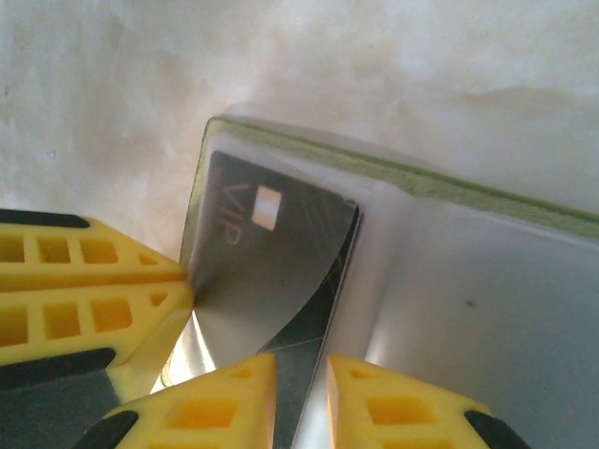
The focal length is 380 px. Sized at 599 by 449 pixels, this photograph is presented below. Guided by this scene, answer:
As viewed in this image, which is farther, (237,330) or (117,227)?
(117,227)

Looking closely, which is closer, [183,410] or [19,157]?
[183,410]

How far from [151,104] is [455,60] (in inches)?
4.34

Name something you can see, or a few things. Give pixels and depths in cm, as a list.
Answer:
- dark VIP card [267,274]: 10.6 cm

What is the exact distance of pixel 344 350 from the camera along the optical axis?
96mm

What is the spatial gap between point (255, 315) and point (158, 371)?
0.035 m

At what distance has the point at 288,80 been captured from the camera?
0.371 ft

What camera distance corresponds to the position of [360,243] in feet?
0.298

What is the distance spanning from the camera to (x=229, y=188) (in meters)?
0.113

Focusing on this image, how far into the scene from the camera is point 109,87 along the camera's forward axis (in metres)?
0.159

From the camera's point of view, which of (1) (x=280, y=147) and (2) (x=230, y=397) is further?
(1) (x=280, y=147)

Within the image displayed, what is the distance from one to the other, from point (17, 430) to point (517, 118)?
0.433ft

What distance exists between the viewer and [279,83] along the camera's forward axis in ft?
0.377

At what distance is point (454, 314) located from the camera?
8.5 centimetres

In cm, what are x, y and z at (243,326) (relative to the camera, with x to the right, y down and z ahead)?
(-1.7, 3.1, 11.3)

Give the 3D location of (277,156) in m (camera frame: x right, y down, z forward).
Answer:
(-0.006, -0.019, 0.106)

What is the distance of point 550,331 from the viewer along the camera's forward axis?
0.251ft

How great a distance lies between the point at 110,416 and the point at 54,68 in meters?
0.180
